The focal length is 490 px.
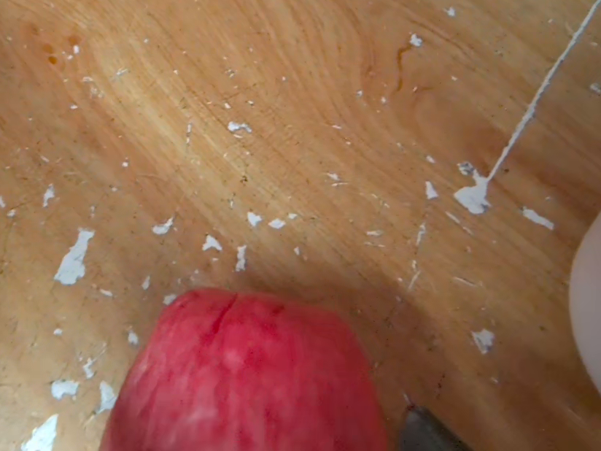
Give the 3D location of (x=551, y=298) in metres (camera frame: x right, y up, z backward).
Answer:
(0.076, -0.020, -0.186)

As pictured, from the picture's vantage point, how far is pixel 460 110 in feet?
0.637

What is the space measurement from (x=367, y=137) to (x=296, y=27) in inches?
1.95

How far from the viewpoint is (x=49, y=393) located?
0.510 ft

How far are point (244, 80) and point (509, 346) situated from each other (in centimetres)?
12.0

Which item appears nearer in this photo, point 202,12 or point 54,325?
point 54,325

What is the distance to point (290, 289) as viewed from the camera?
0.174 metres

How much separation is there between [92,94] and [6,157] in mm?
40

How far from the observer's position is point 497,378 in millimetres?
178

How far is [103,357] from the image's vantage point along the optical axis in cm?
16.0

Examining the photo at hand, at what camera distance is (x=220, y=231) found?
6.83 inches

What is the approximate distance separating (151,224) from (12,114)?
70 millimetres

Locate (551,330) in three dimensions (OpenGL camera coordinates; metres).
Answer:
(0.075, -0.029, -0.184)

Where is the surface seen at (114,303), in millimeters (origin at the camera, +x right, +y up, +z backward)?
(-64, -25, -163)

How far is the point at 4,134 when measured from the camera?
0.167 m

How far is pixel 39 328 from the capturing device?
15.8 centimetres

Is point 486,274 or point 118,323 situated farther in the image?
point 486,274

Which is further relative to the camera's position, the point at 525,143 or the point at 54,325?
the point at 525,143

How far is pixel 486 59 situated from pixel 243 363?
5.81 inches

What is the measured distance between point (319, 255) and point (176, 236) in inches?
1.96

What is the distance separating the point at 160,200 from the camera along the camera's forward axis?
0.172 metres
